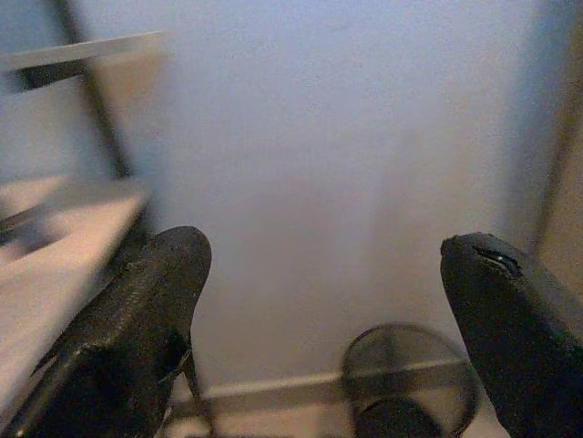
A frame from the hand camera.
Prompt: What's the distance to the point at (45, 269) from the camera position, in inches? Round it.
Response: 14 in

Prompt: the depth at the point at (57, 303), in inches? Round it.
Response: 13 in

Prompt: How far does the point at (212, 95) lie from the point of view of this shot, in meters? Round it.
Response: 0.56 m

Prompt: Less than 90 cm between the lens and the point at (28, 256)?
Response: yes

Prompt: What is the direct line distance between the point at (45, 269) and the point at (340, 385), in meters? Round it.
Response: 0.71 m

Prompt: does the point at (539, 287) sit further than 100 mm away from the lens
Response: no

